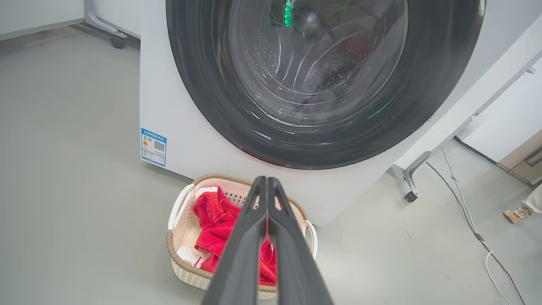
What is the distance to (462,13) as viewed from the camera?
0.844 ft

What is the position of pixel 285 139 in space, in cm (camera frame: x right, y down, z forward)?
(3.0, -2.5, 41.6)

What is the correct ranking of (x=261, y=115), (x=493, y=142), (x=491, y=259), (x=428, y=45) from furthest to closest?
(x=493, y=142)
(x=491, y=259)
(x=261, y=115)
(x=428, y=45)

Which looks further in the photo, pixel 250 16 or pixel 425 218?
pixel 425 218

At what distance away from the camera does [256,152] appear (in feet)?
1.436

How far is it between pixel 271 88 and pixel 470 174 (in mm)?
2325

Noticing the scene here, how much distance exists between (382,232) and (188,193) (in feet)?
2.385

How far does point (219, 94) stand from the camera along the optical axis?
1.266 ft

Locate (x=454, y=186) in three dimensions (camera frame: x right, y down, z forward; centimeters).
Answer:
(133.5, 24.3, 145.8)

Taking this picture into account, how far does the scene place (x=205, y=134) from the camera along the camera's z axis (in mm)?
470

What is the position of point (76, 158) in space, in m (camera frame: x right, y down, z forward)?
(-0.487, 0.014, 0.502)

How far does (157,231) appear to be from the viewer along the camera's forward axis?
0.459 meters

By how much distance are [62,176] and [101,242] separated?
19.7cm

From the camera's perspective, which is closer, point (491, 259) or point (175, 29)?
point (175, 29)

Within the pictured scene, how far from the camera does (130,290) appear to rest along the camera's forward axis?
1.205ft

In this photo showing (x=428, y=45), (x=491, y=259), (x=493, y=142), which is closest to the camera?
(x=428, y=45)

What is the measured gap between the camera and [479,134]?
8.344ft

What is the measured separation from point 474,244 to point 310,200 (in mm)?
1073

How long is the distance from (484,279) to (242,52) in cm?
128.6

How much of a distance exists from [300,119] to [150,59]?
0.314 metres

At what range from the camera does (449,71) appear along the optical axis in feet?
0.961

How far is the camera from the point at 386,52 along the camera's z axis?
0.337 m
